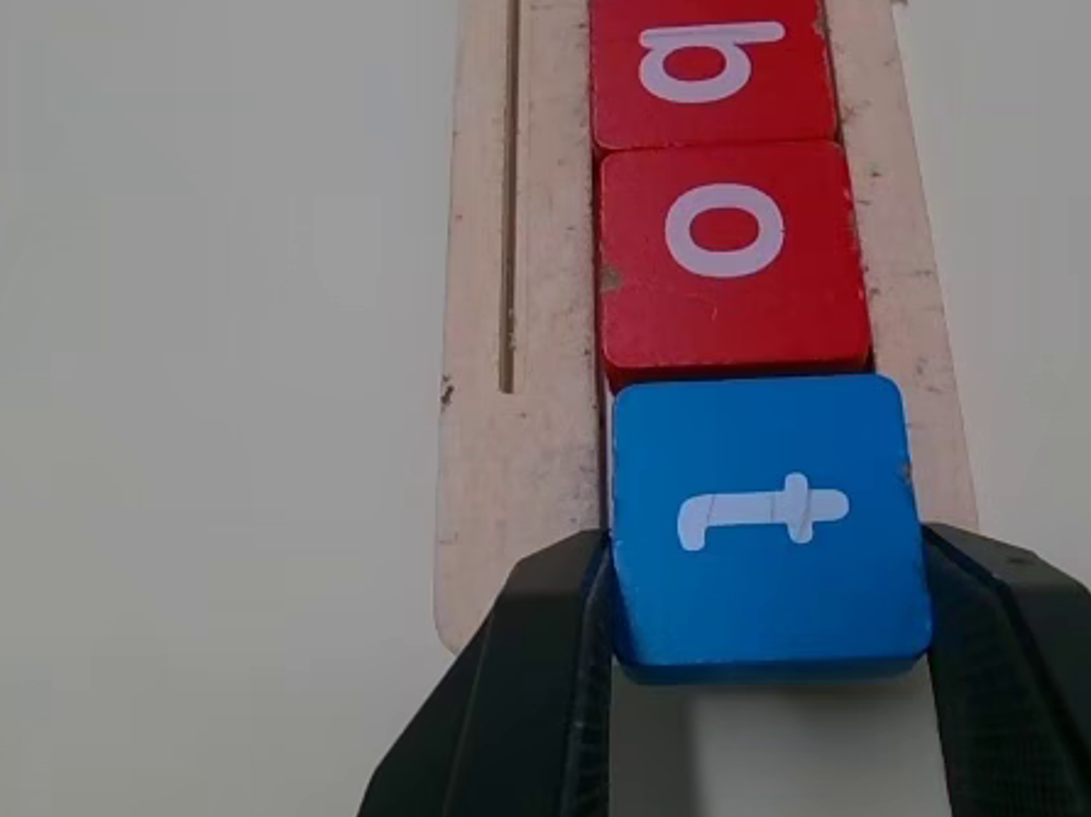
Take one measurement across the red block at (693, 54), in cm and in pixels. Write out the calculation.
Real span ~ 2.9 cm
Opposite edges: (592, 61), (824, 47)
Span in the image = sqrt((824 - 592)**2 + (61 - 47)**2) = 232 px
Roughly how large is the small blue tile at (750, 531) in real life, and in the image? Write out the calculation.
Real span ~ 3.0 cm
Opposite edges: (612, 538), (918, 524)
Span in the image = sqrt((918 - 612)**2 + (538 - 524)**2) = 306 px
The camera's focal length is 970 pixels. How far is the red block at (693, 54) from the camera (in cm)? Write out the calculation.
Distance from the camera = focal length * real span / span in the image = 970 * 2.9 / 232 = 12.1 cm
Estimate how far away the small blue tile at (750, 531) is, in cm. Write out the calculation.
Distance from the camera = focal length * real span / span in the image = 970 * 3.0 / 306 = 9.5 cm
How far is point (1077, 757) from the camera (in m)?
0.064
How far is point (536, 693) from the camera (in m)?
0.070
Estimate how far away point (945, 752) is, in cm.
9.0
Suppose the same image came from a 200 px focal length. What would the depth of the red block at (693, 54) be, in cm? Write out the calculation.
Distance from the camera = focal length * real span / span in the image = 200 * 2.9 / 232 = 2.5 cm
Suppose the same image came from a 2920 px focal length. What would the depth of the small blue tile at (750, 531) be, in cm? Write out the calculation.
Distance from the camera = focal length * real span / span in the image = 2920 * 3.0 / 306 = 28.6 cm
